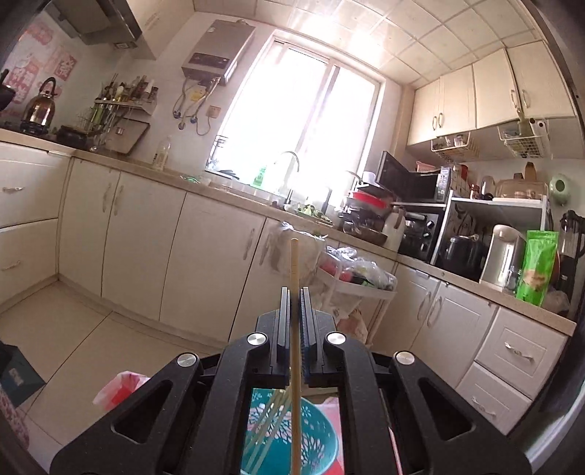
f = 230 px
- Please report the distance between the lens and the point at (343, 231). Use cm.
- The depth is 122.4 centimeters.
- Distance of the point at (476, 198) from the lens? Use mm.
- Around 938 millimeters.
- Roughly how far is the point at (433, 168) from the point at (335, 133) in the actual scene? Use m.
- I get 0.812 meters.
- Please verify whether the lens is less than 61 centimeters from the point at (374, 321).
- nope
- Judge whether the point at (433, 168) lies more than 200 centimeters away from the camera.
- nope
